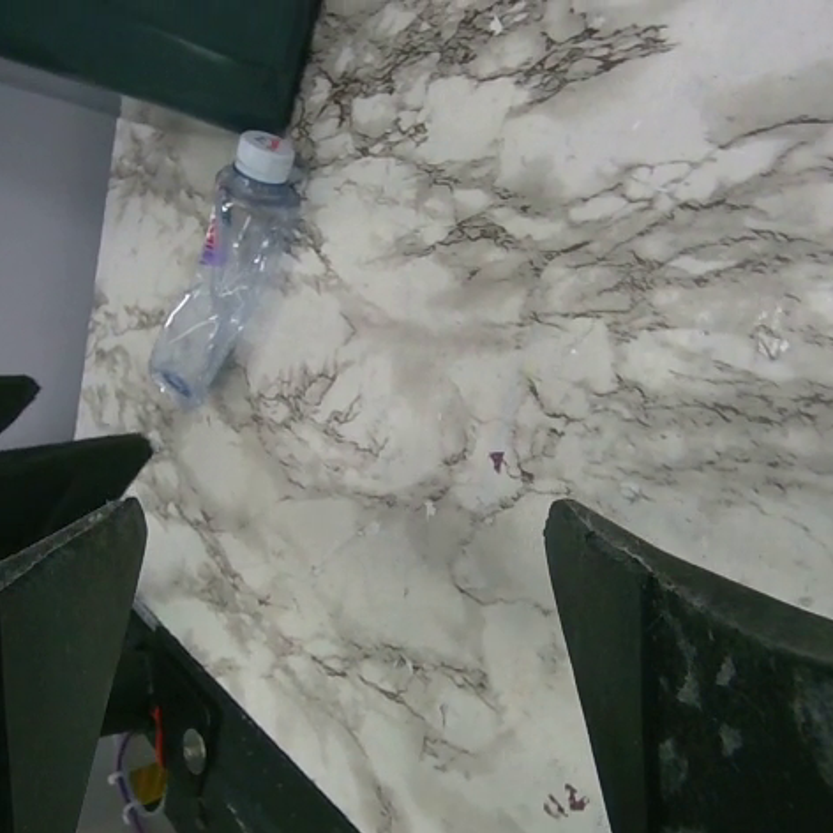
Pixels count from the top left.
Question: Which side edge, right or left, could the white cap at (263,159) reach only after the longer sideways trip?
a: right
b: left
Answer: a: right

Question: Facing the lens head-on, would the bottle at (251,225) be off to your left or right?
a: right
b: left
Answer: a: right

